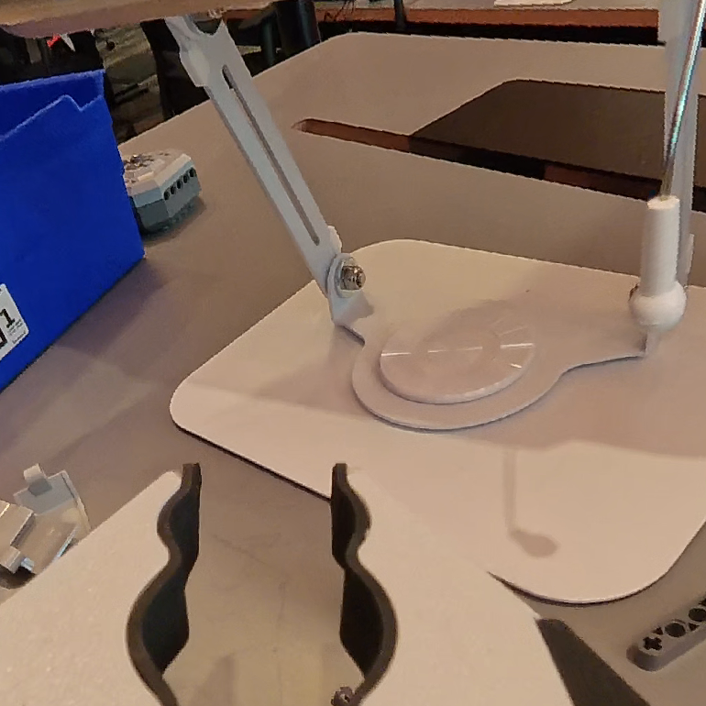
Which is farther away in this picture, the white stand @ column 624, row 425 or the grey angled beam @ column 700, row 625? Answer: The white stand.
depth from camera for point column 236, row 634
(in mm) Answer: 226 millimetres.
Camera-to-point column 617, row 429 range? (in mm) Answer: 272 millimetres.
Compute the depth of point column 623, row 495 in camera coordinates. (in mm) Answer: 245 millimetres.
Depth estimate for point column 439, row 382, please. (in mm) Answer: 301 millimetres.
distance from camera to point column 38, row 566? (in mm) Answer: 255 millimetres.
